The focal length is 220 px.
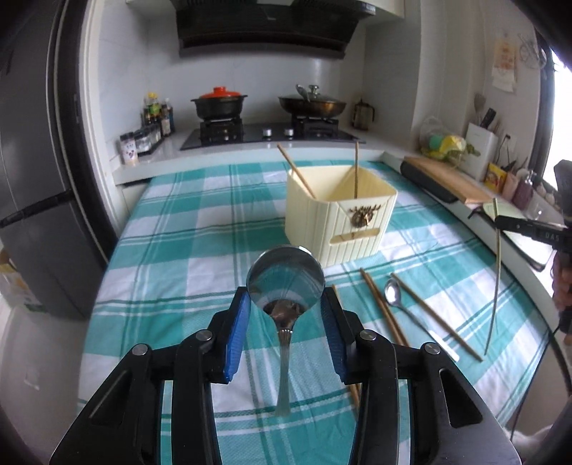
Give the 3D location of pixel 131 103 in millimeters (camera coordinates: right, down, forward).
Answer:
(-667, -583, 661)

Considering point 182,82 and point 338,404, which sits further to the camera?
point 182,82

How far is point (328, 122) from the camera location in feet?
3.005

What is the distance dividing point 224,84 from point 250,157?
2.155 ft

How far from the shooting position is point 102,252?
0.659 meters

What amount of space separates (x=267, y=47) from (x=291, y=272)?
1.211 m

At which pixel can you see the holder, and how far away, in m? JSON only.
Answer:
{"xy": [339, 215], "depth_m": 0.296}

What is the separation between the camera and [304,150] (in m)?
0.720

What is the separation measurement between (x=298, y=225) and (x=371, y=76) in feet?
4.097

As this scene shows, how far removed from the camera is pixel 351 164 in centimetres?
75.6

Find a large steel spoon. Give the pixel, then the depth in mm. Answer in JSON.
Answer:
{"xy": [286, 282], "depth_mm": 110}

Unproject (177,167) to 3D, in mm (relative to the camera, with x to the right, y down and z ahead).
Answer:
(-349, -226, 639)

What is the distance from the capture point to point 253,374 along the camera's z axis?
0.218m

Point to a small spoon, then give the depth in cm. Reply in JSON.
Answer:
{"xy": [393, 297], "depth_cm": 29.6}

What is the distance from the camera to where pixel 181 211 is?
482 millimetres

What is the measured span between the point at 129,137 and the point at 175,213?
1.375 feet

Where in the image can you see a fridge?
(31, 178)

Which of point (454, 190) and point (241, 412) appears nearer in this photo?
point (241, 412)

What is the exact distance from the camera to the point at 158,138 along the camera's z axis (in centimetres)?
81.8

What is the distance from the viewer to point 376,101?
3.348 ft

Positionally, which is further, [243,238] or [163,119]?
[163,119]
